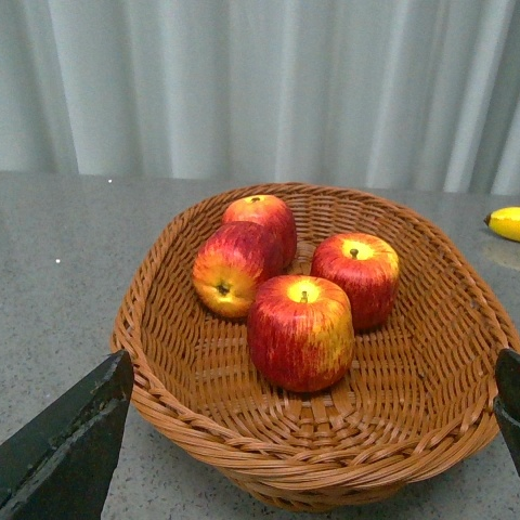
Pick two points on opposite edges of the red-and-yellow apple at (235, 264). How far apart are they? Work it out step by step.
Physical span ≈ 7.3 cm
Opposite edges: (205, 303), (265, 228)
Span in the image = √((265 − 205)² + (303 − 228)²) = 96 px
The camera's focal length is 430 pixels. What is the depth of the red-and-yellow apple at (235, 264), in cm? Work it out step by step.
Distance from the camera = focal length × physical span / span in the image = 430 × 7.3 / 96 = 32.7 cm
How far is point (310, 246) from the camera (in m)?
0.454
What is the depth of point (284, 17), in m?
0.554
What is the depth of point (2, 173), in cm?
66.4
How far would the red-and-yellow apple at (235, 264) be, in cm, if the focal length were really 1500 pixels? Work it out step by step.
Distance from the camera = focal length × physical span / span in the image = 1500 × 7.3 / 96 = 114.1 cm
